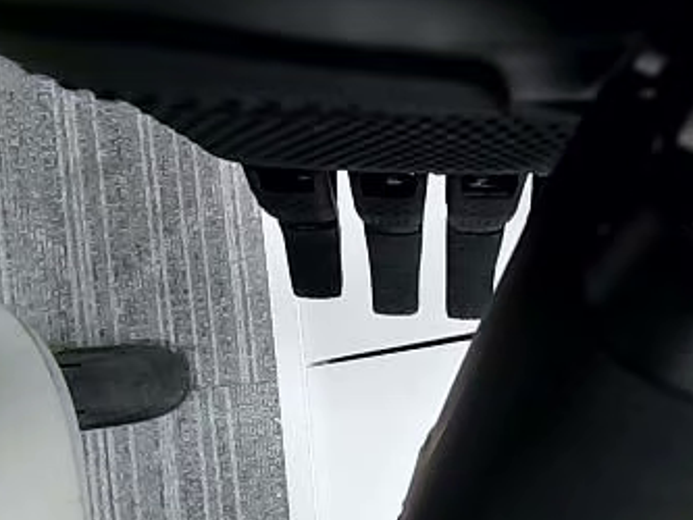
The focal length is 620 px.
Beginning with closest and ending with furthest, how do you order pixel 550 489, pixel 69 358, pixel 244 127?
pixel 550 489, pixel 244 127, pixel 69 358

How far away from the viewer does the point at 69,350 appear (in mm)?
552

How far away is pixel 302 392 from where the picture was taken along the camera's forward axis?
53.2 cm

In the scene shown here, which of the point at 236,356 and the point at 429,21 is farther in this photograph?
the point at 236,356

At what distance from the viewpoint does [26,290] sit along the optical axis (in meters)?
0.555

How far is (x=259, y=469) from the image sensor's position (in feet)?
1.916

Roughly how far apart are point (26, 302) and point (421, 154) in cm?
54.2

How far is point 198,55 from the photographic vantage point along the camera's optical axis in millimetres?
54

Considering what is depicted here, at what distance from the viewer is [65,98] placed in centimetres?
59.4

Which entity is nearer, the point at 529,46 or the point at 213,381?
the point at 529,46

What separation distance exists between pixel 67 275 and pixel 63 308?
0.028 metres

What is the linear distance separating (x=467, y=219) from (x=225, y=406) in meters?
0.495

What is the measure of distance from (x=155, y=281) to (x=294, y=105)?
0.546 metres

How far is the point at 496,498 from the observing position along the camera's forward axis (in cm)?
4.8

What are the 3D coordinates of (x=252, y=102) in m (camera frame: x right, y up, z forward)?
(-0.009, 0.016, 0.069)

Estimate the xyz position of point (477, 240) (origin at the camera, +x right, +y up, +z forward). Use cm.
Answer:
(2.9, 0.5, 13.7)

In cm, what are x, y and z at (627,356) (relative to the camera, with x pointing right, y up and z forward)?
(1.9, -0.6, 4.0)

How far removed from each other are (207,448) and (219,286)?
149mm

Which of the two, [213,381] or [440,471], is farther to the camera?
[213,381]

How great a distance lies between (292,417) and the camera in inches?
22.20

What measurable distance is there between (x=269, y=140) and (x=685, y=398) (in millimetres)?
62

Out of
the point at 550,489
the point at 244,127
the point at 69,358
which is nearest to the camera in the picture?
the point at 550,489

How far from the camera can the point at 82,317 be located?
56.4 cm
